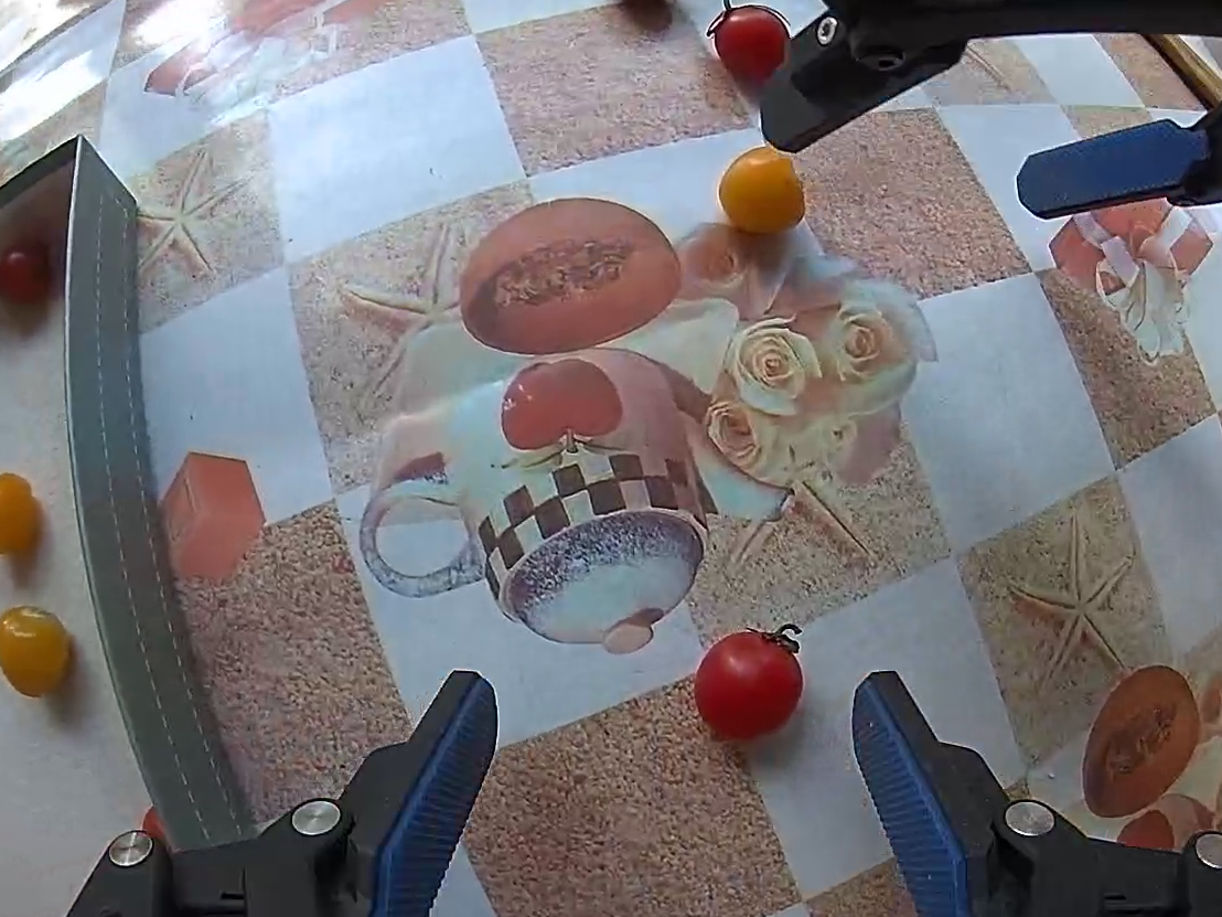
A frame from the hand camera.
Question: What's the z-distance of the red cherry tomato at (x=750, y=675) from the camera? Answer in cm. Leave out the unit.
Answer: 12.9

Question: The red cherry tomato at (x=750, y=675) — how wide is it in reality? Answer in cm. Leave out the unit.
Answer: 2.1

